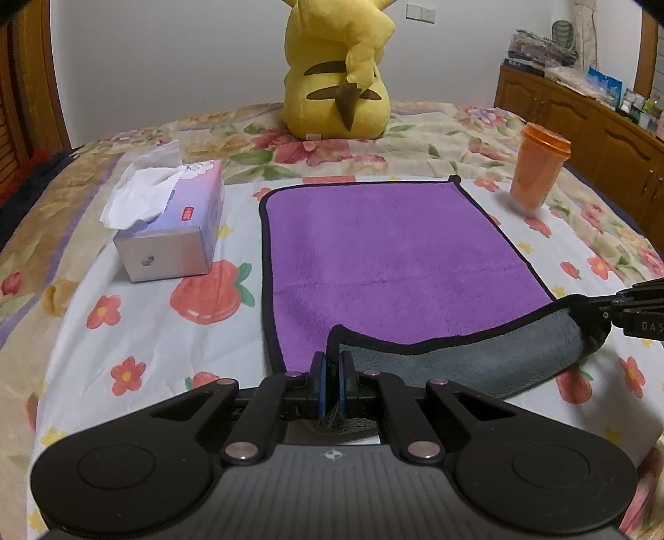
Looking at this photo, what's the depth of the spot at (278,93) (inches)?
~51.9 inches.

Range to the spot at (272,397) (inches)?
~3.4 inches.

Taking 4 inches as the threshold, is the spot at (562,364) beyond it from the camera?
Yes.

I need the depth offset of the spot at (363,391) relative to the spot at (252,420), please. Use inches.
~1.2 inches.

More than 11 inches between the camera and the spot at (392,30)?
Yes.

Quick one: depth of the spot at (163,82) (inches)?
~43.7 inches.

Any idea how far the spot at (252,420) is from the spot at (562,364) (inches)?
~9.8 inches.

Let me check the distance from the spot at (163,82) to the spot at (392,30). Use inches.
~50.3 inches.

